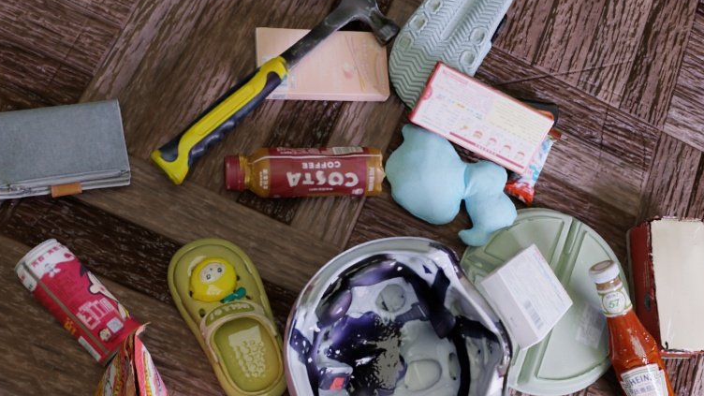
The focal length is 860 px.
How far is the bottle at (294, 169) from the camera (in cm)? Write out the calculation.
Opposite edges: (224, 172), (384, 172)
Real span ≈ 18.1 cm
Span in the image = 384 - 224 = 160 px
Distance = focal length * real span / span in the image = 860 * 18.1 / 160 = 97.3 cm
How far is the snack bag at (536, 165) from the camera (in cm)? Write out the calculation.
Opposite edges: (554, 128), (523, 202)
Real span ≈ 10.0 cm
Span in the image = sqrt((554 - 523)^2 + (202 - 128)^2) = 80 px
Distance = focal length * real span / span in the image = 860 * 10.0 / 80 = 107.5 cm
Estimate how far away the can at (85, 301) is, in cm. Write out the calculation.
Opposite edges: (28, 251), (119, 345)
Real span ≈ 13.2 cm
Span in the image = sqrt((119 - 28)^2 + (345 - 251)^2) = 131 px
Distance = focal length * real span / span in the image = 860 * 13.2 / 131 = 86.7 cm
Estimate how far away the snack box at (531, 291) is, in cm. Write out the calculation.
Opposite edges: (503, 264), (549, 333)
Real span ≈ 9.1 cm
Span in the image = sqrt((549 - 503)^2 + (333 - 264)^2) = 83 px
Distance = focal length * real span / span in the image = 860 * 9.1 / 83 = 94.3 cm
